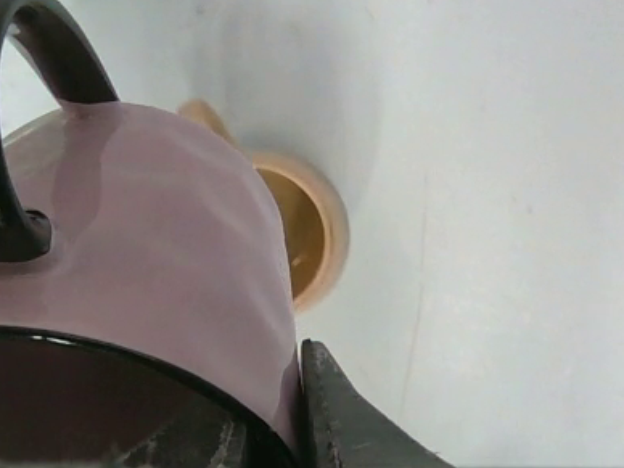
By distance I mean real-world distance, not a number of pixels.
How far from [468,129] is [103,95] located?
312 millimetres

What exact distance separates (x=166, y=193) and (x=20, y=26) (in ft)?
0.118

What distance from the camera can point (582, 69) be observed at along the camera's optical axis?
0.406 metres

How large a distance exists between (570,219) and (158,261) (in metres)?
0.362

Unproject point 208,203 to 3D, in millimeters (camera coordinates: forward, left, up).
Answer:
(121, 20, 6)

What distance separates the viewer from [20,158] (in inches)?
4.62

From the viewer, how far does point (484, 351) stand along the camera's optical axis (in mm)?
417

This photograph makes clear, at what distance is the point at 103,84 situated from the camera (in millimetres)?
135

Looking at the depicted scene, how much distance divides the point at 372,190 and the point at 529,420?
0.187 meters

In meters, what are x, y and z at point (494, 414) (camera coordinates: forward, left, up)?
(0.419, -0.123, -0.121)

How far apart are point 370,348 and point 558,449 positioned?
14.4 centimetres

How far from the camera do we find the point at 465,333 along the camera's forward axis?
41.7 cm

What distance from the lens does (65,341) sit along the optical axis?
0.083m

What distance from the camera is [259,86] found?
0.419 m

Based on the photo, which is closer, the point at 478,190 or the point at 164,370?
the point at 164,370

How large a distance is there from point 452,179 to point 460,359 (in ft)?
0.390

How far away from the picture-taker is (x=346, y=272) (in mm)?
420

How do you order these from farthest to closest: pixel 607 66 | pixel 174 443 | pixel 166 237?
pixel 607 66
pixel 166 237
pixel 174 443

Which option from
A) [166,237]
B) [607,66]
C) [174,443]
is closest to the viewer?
[174,443]

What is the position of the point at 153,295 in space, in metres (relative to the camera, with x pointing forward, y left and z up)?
(0.096, 0.024, -0.009)

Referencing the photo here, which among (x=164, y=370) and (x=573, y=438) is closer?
(x=164, y=370)

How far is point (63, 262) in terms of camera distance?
93 mm

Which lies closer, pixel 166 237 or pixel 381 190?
pixel 166 237
